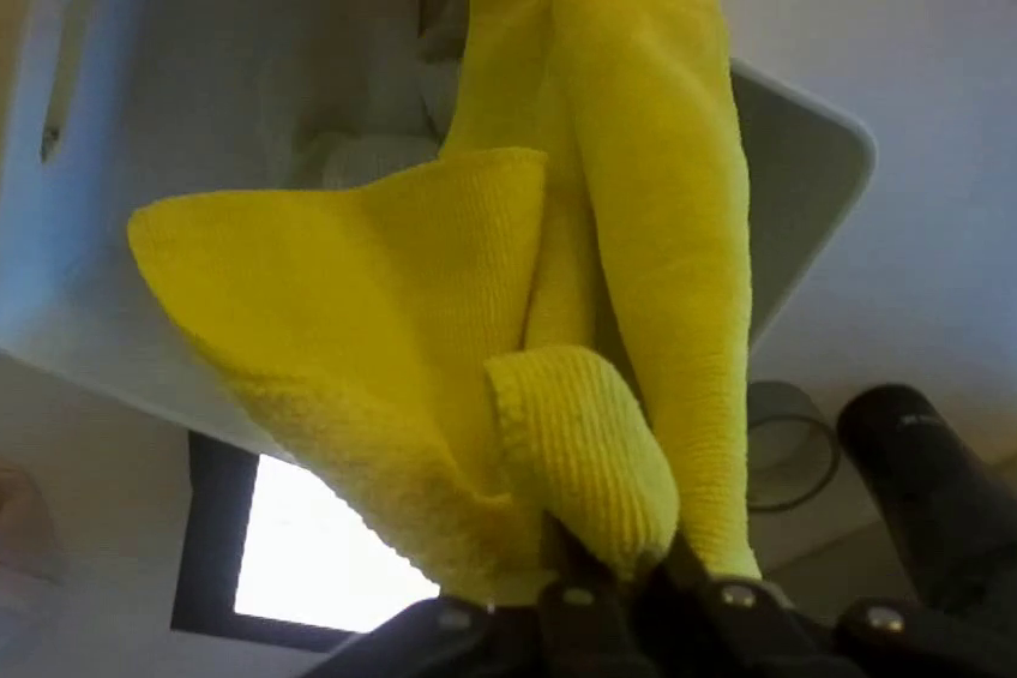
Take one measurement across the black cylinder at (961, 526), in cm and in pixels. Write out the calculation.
True span ≈ 8.3 cm
Opposite edges: (911, 579), (1002, 484)
Apparent span = sqrt((1002 - 911)^2 + (579 - 484)^2) = 132 px
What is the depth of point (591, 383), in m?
0.147
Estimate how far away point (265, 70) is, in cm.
54.2
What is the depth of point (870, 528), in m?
0.677
